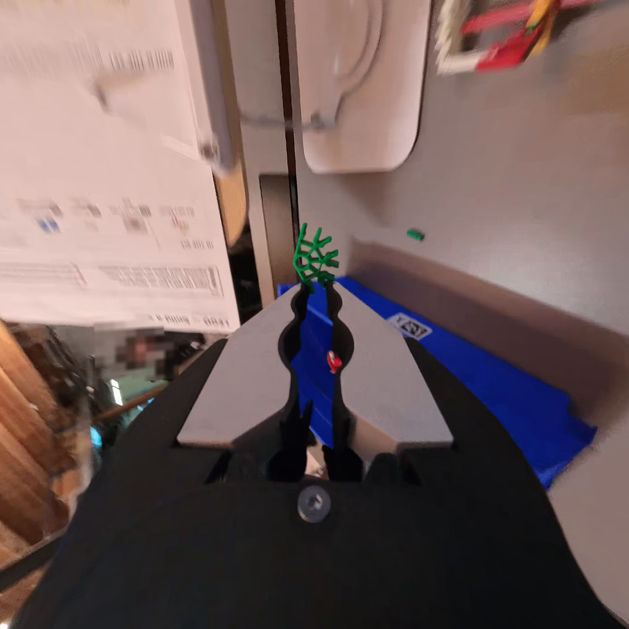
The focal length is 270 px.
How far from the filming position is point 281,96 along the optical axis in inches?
14.40

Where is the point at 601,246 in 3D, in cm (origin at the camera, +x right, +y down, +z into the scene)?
(18.7, -4.4, 17.6)

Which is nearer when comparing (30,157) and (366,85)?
(30,157)

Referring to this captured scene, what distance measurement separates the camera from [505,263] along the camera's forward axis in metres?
0.222

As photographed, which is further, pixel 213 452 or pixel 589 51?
pixel 589 51

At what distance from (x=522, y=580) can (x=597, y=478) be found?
28.7 centimetres

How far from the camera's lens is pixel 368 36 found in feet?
0.792

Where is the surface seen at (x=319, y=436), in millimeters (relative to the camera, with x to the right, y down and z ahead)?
(9, 176, 393)

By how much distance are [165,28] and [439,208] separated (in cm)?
23.4

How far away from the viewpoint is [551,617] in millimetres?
37

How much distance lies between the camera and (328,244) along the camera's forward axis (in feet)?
1.282

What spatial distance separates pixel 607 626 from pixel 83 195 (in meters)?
0.327

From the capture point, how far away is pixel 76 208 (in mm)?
230

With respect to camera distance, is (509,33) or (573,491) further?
(573,491)

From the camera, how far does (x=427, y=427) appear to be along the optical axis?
0.216 ft

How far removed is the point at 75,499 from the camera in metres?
4.493

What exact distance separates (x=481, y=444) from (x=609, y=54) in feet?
0.756
